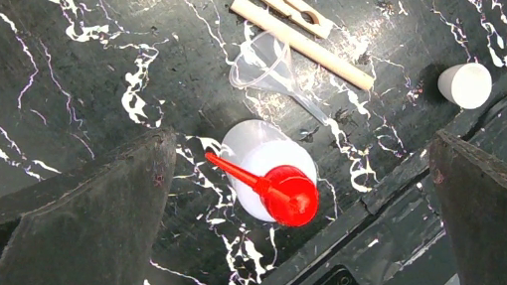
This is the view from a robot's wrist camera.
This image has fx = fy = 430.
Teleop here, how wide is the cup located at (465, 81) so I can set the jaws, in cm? 5.1 centimetres
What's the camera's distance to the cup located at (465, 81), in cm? 41.7 centimetres
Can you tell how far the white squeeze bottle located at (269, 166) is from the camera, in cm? 28.7 centimetres
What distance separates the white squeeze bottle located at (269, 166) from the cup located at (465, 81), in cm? 22.9 centimetres
